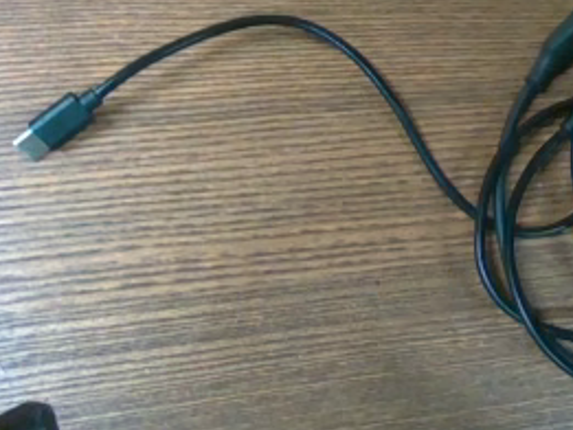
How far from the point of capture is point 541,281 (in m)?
0.228

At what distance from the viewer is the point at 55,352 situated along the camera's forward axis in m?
0.217

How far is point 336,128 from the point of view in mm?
234

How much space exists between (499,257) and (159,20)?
5.30 inches

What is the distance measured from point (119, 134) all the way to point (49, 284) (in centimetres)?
4.9

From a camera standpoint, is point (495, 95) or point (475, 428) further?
point (495, 95)

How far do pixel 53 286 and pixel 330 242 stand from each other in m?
0.081

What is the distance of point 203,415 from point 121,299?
0.136 feet

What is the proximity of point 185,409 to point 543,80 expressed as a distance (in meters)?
0.158

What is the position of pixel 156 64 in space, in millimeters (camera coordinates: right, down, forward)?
(-40, -48, 235)

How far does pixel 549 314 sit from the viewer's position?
8.88 inches

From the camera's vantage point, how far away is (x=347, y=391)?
0.716 feet

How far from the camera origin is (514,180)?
0.234 m

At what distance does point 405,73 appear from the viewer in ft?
0.785

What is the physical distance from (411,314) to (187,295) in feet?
0.225

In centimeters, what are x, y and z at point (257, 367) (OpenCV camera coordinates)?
(-0.7, 4.5, 21.9)

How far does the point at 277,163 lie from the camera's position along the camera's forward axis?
0.758 ft

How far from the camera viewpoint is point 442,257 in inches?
8.97

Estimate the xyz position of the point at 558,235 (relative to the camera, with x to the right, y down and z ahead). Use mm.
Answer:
(92, 7, 231)
